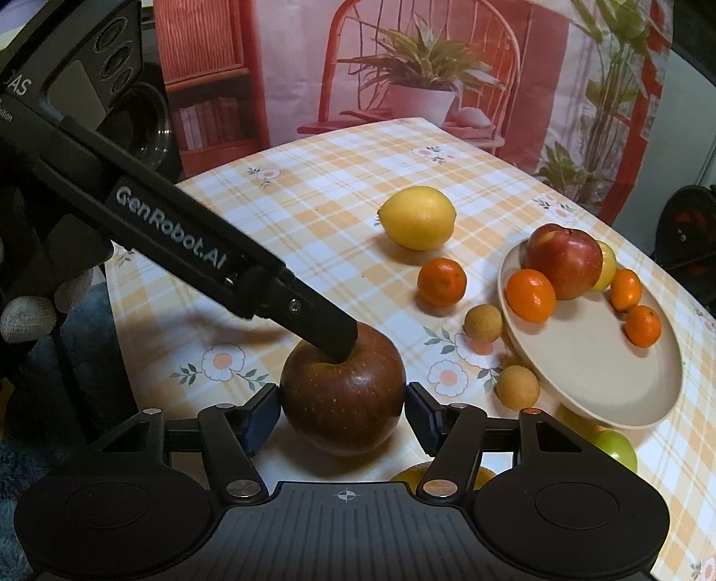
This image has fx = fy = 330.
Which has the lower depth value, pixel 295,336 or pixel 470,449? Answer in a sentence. Of pixel 295,336 and pixel 470,449, the shallower in depth is pixel 470,449.
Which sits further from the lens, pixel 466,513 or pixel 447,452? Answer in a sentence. Comparing pixel 447,452 with pixel 466,513, the object at greater depth is pixel 447,452.
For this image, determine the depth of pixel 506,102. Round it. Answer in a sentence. The range from the camera to pixel 506,102 is 56 centimeters.
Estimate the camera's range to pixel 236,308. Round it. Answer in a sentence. Along the camera's viewing axis, pixel 236,308 is 9 centimeters out.
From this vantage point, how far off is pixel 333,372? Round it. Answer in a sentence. Pixel 333,372 is at a depth of 13 centimeters.
